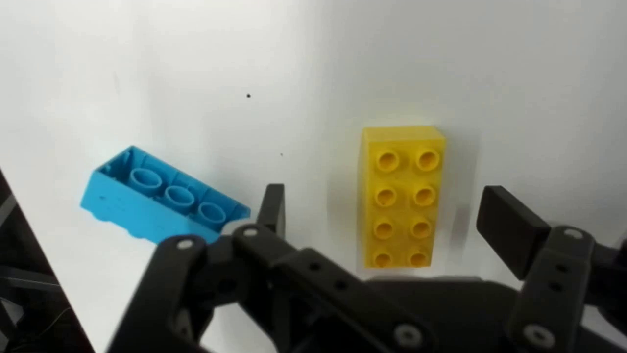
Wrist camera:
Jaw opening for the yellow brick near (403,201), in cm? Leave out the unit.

3.3

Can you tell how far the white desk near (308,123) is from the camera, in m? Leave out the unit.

0.165

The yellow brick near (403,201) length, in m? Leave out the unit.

0.066

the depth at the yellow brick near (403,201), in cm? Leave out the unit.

15.6

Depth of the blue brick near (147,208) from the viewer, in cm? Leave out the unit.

14.9

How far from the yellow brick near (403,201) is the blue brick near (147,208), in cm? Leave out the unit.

10.8

